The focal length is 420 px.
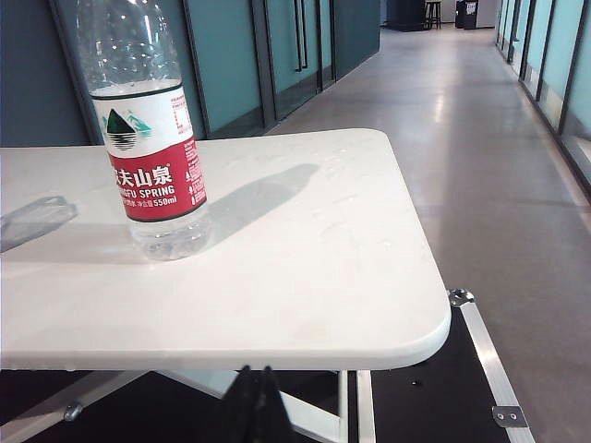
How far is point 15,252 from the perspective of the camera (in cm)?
36.1

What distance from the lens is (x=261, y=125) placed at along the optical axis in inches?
142.74

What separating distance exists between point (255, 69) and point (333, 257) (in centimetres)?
337.4

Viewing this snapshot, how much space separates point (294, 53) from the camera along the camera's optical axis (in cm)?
416.2

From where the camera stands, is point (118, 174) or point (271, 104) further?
point (271, 104)

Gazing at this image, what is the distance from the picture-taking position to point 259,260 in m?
0.32

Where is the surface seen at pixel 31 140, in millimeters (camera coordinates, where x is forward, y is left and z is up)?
(1651, 1053, 311)

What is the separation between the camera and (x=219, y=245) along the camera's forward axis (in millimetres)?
346

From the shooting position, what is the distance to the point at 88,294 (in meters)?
0.30

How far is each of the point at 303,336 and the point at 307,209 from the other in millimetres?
170

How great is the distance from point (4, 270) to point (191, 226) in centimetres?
15.6

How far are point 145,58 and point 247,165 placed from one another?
25.5cm

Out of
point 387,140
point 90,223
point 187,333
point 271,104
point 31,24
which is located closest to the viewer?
point 187,333

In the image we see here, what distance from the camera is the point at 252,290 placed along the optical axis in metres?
0.29

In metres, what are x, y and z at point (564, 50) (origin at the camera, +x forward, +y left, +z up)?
(2.961, -1.859, 1.198)

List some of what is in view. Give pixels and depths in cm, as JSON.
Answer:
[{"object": "bottle", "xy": [143, 129], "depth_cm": 28.2}]

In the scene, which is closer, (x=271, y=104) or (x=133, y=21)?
(x=133, y=21)

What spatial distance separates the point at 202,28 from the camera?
268.6 centimetres
